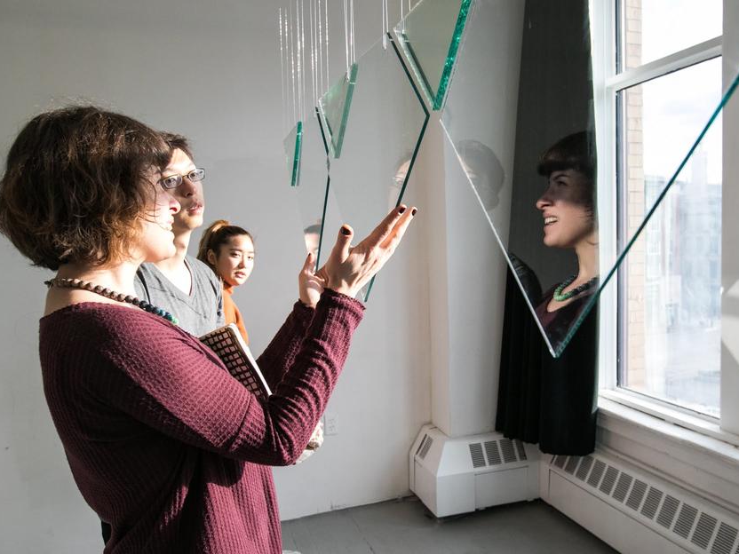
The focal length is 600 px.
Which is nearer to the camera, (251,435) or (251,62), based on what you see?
(251,435)

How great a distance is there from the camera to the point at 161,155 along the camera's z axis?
3.00ft

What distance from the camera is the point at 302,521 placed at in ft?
9.23

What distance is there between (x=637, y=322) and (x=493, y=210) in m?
1.94

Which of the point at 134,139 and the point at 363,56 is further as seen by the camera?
the point at 363,56

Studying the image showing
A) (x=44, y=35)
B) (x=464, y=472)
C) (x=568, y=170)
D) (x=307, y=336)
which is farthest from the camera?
(x=464, y=472)

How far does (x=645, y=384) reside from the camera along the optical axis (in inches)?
103

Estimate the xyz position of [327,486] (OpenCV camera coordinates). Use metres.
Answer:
(-0.21, 1.02, 2.89)

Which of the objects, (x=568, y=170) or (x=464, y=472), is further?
(x=464, y=472)

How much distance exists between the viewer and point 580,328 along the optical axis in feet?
8.20

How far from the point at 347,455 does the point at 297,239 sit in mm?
1086

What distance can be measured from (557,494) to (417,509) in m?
0.66

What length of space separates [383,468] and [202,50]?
2153 millimetres

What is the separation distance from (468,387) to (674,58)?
2324mm

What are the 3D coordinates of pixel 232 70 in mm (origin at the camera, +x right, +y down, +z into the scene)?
(-613, -921, 2649)

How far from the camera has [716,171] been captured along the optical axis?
2.13 m

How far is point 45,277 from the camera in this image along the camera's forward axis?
2.46m

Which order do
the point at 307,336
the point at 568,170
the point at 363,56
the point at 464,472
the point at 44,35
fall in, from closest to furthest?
the point at 568,170
the point at 307,336
the point at 363,56
the point at 44,35
the point at 464,472

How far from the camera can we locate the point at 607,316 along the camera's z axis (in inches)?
106

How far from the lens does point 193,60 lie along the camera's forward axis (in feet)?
8.49

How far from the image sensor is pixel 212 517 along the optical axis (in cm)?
91

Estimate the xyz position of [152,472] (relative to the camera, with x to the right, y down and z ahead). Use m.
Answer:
(-0.32, 0.29, 0.88)

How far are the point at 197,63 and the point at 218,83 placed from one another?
12 cm
